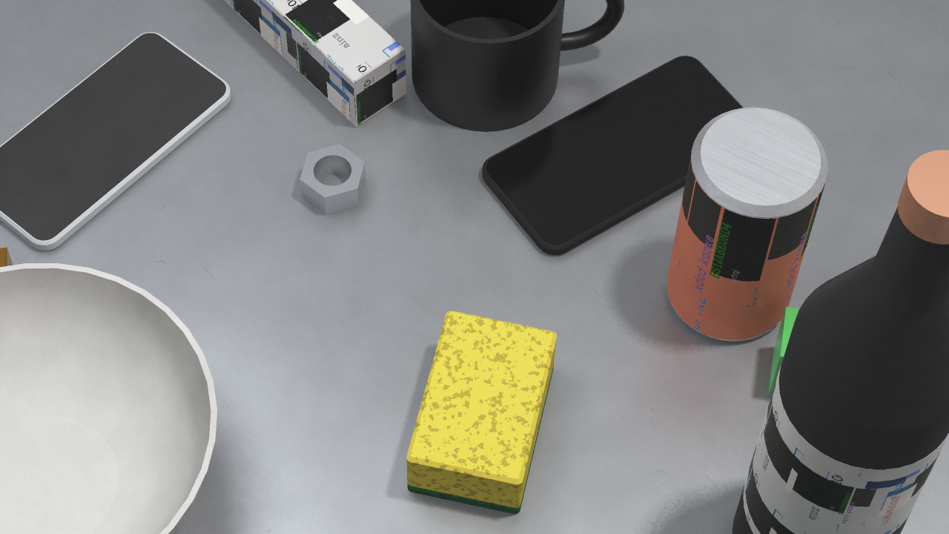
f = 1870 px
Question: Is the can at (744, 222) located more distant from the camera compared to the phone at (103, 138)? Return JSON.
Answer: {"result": false}

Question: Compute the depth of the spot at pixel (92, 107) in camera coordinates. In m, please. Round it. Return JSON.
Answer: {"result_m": 1.05}

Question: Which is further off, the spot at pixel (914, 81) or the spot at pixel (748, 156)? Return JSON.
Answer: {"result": "spot at pixel (914, 81)"}

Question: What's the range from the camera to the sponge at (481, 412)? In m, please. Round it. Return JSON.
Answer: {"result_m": 0.92}

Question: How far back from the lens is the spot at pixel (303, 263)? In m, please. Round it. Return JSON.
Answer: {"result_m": 1.01}

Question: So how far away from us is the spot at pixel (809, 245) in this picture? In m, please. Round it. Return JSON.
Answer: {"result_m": 1.02}

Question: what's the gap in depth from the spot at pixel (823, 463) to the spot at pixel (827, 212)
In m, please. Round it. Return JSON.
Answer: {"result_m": 0.25}

